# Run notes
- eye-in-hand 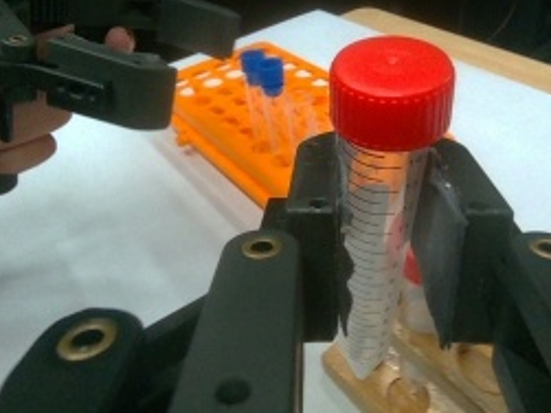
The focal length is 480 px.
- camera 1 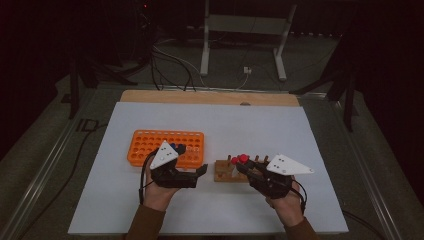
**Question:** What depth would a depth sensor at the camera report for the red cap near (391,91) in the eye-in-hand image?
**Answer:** 6.4 cm.

